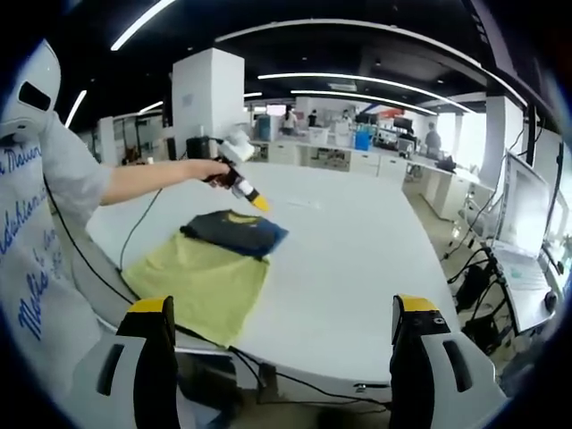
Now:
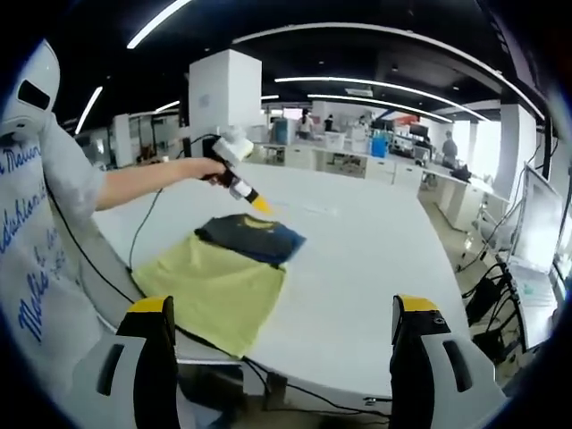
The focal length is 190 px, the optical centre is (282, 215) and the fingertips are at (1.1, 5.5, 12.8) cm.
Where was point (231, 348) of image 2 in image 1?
[219, 338]
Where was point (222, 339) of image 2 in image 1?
[210, 330]
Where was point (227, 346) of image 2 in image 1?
[215, 337]
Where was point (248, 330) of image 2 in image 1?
[234, 321]
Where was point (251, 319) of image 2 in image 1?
[236, 310]
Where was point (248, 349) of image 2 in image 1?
[235, 339]
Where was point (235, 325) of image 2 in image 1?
[222, 317]
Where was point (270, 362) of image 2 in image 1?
[258, 352]
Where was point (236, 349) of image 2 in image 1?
[223, 339]
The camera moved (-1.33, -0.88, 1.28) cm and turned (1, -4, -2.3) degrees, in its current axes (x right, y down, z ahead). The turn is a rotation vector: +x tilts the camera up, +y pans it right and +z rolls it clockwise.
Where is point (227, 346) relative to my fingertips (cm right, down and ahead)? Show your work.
In image 1: (215, 337)
Lens distortion: too large to triangulate
Depth by eye ≈ 24.9 cm
Right of the camera ≈ -9.0 cm
Down from the camera ≈ 21.6 cm
From the fingertips = (right, down, depth) - fingertips = (-9.0, 21.6, 24.9) - (1.1, 5.5, 12.8) = (-10.1, 16.1, 12.1) cm
Would the fingertips close on that exact spot? no
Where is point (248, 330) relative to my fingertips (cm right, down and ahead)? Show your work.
In image 1: (234, 321)
Lens distortion: too large to triangulate
Depth by eye ≈ 28.8 cm
Right of the camera ≈ -5.9 cm
Down from the camera ≈ 20.3 cm
From the fingertips = (right, down, depth) - fingertips = (-5.9, 20.3, 28.8) - (1.1, 5.5, 12.8) = (-7.0, 14.8, 16.0) cm
Would the fingertips close on that exact spot? no
